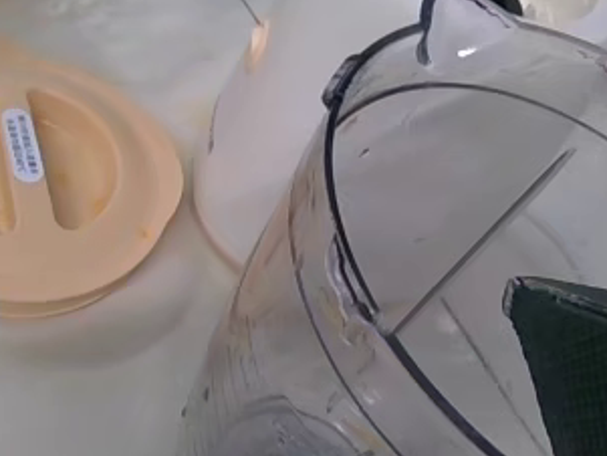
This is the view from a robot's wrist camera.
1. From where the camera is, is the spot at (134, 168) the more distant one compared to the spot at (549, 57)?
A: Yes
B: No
A
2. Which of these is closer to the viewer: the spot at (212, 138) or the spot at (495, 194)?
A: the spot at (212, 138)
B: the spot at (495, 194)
B
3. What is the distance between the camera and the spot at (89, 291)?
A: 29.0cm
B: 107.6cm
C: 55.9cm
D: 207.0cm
A
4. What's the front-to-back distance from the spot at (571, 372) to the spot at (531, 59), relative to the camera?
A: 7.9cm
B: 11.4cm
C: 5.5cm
B
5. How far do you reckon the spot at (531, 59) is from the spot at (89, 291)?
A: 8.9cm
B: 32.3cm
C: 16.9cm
C
